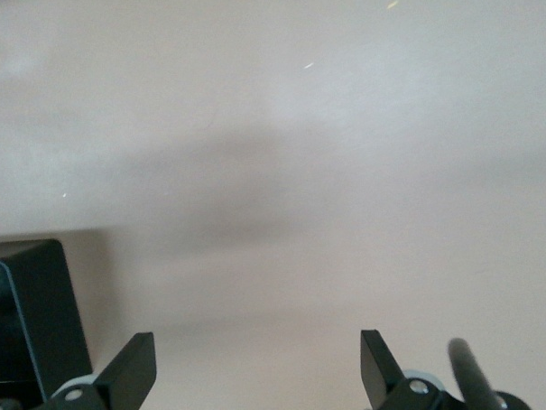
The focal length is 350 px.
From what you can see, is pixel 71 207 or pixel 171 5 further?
pixel 71 207

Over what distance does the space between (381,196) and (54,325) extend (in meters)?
0.438

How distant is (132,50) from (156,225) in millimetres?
219

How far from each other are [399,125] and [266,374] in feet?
1.296

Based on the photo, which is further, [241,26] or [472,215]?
[472,215]

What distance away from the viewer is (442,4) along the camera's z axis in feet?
1.270

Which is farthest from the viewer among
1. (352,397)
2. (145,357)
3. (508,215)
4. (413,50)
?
(352,397)

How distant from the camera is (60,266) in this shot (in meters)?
0.464

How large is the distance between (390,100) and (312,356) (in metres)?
0.364

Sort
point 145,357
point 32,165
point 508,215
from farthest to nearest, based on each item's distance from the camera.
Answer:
point 32,165 → point 508,215 → point 145,357

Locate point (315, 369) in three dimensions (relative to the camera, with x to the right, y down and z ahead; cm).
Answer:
(6.2, 24.1, 50.5)

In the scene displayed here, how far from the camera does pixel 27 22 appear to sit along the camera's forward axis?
424 millimetres

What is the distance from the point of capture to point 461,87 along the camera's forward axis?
40.5 cm

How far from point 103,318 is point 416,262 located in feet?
1.473

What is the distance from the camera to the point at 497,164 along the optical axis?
0.422 meters

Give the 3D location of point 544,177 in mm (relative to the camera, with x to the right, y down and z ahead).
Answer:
(337, -34, 421)

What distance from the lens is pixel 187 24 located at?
41.1 cm

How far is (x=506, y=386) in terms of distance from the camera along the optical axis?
49.0 centimetres

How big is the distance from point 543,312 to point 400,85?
0.366m

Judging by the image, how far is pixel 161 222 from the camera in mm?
470

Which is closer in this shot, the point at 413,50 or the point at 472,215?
the point at 413,50

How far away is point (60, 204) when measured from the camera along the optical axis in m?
0.474

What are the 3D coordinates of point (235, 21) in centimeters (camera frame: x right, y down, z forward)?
(-4.4, -21.3, 40.7)
